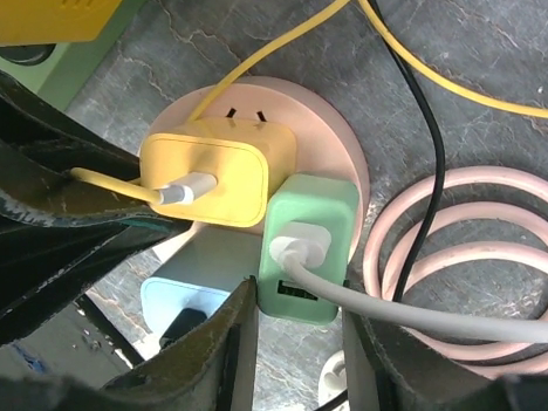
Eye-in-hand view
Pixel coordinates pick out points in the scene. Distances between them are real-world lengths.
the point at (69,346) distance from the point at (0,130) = 205 mm
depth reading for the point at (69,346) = 289 mm
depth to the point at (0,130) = 124 mm
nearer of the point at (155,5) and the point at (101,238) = The point at (101,238)
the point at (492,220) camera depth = 196 mm
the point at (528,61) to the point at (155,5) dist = 156 mm
